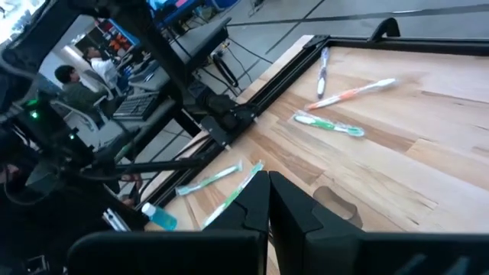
[request] How much further along its pointing direction must the tool tip go to reach the level of the toothbrush near [325, 124]?
[reply] ~39.7 centimetres
[request] how far is the toothbrush near [325, 124] off the gripper centerline, left or right?
[reply] right: 15.5 centimetres
